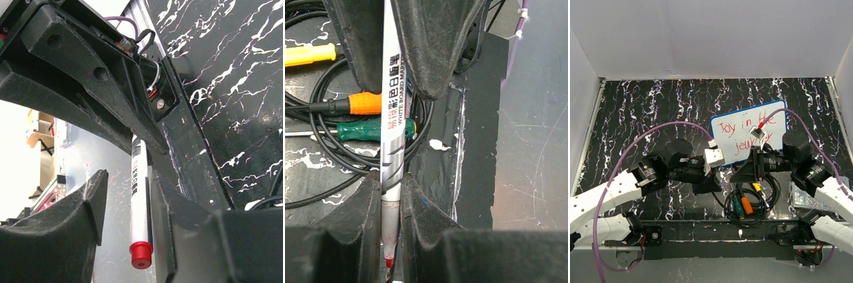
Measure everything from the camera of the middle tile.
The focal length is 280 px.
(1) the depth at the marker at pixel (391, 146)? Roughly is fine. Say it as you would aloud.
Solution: one hundred seventeen millimetres
